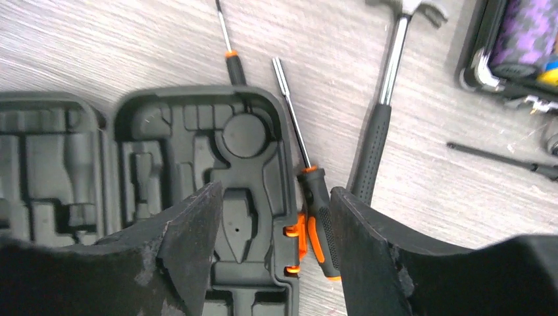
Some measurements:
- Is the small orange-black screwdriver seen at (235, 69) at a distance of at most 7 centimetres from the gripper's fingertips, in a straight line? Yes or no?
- no
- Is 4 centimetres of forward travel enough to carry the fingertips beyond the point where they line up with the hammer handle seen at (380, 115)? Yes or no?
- no
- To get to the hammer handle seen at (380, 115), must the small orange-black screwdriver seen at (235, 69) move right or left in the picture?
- right
